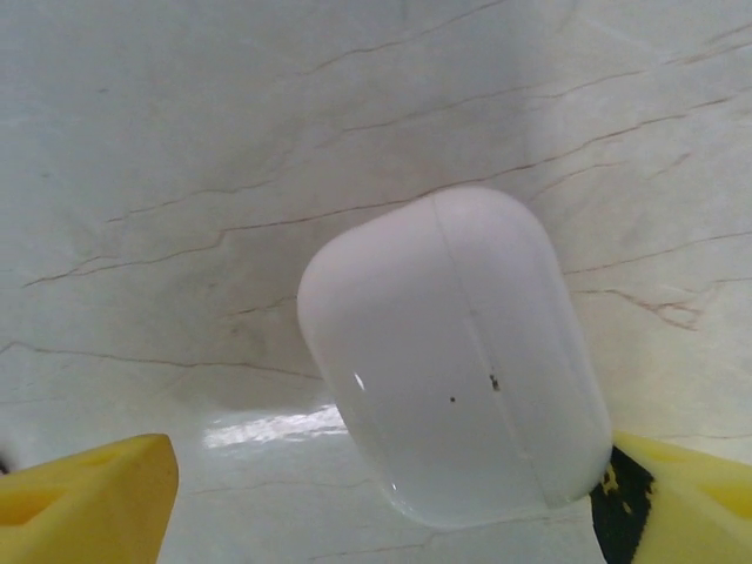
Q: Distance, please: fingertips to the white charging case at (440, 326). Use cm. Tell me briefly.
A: Estimated at 3.0 cm.
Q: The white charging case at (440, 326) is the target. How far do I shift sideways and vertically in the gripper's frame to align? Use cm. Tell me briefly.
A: Move 1.1 cm right and 2.7 cm up.
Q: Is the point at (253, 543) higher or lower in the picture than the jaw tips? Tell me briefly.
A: The point at (253, 543) is lower in the picture.
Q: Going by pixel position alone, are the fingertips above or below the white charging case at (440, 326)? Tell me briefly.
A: The fingertips appear below the white charging case at (440, 326) in the 2D image.
